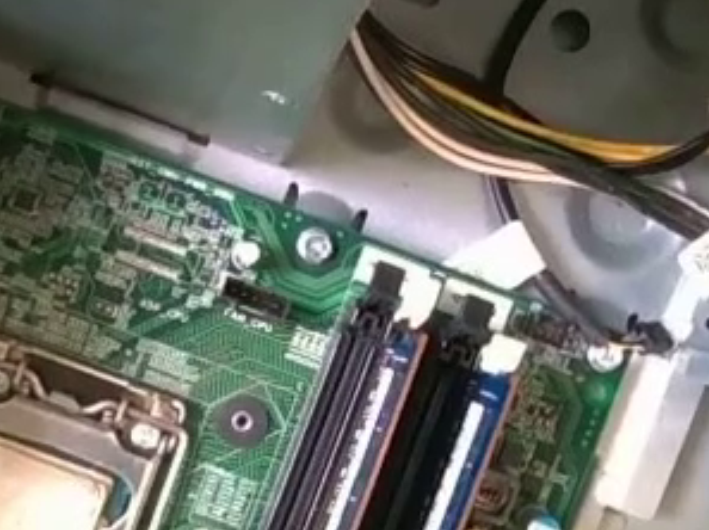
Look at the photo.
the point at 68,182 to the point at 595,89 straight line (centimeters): 13
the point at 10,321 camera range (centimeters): 21
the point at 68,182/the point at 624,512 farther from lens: point at 624,512
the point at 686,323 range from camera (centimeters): 24
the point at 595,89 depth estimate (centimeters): 24
